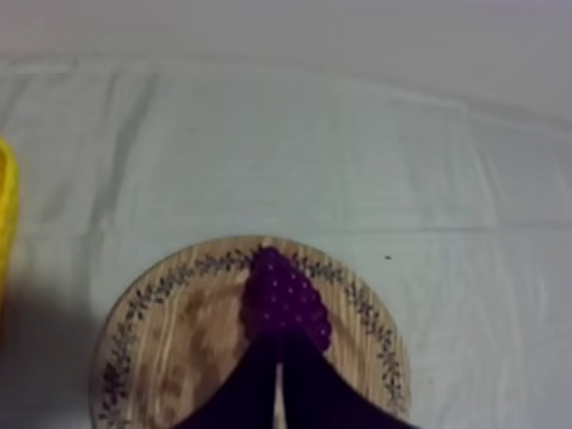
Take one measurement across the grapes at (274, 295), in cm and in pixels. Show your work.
Actual size ~ 9.0 cm
Endpoints: (244, 290), (326, 306)
Apparent size = sqrt((326 - 244)**2 + (306 - 290)**2) = 84 px
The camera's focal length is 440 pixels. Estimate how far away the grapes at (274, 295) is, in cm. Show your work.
Distance from the camera = focal length * actual size / apparent size = 440 * 9.0 / 84 = 47.1 cm
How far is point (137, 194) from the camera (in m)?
0.485
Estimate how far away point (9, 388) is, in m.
0.360
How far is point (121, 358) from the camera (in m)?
0.408
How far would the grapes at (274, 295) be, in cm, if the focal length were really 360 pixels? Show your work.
Distance from the camera = focal length * actual size / apparent size = 360 * 9.0 / 84 = 38.6 cm
